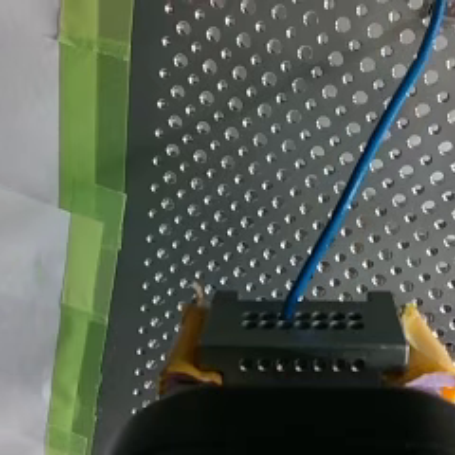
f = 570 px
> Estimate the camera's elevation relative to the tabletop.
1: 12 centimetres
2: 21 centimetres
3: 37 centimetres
3
